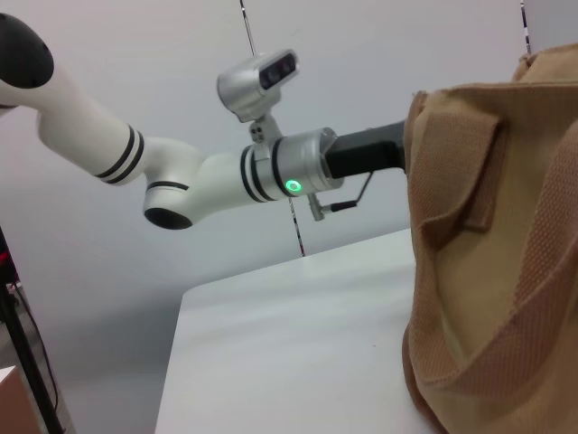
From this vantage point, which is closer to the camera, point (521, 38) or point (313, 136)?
point (313, 136)

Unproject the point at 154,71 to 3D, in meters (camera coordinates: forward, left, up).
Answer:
(0.803, 0.205, 0.213)

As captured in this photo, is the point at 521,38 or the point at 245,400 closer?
the point at 245,400

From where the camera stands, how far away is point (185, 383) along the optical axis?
20.95 inches

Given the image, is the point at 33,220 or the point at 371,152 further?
the point at 33,220

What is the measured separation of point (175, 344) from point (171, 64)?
0.409 metres

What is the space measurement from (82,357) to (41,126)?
1.549ft

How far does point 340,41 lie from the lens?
32.36 inches

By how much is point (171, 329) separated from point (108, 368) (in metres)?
0.114

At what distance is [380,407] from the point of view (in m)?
0.418

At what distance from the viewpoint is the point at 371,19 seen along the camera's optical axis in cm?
82.0

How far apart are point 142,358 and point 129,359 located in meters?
0.019

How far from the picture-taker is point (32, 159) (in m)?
0.795

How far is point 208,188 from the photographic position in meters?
0.575

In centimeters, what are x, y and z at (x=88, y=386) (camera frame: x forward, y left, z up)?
(86.9, 32.5, -26.5)

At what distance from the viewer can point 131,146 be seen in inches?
21.60

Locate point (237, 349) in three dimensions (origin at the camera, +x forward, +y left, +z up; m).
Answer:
(0.579, 0.060, -0.138)

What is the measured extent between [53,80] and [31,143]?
0.356 metres

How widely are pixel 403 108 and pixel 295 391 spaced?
0.522 m

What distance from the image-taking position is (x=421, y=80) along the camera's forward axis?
33.22 inches

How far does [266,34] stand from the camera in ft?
2.658
